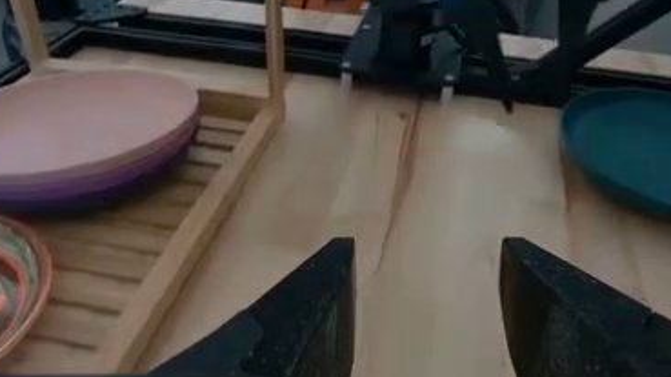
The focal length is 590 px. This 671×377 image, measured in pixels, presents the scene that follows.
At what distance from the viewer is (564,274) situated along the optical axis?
0.087 meters

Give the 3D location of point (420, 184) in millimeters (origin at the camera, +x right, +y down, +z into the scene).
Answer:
(72, -3, 492)

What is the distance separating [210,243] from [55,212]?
0.361 ft

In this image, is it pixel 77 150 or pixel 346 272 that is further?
pixel 77 150

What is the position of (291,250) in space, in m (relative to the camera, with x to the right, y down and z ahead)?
(-0.030, 0.044, 0.428)

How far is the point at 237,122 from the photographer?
55.7 centimetres

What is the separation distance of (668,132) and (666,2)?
122mm

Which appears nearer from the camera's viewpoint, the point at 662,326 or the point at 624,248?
the point at 662,326

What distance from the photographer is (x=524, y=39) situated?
2.433ft

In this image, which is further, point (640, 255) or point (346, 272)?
point (640, 255)

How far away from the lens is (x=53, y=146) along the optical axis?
49.2 centimetres

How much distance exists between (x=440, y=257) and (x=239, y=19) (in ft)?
1.494

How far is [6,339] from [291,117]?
310mm

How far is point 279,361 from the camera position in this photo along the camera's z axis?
6.4cm

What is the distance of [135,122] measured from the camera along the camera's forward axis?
1.677 ft

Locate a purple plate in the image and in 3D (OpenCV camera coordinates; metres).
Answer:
[60,197], at (-0.185, 0.006, 0.416)

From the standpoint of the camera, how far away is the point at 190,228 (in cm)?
41.8

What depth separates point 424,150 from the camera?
1.749 ft
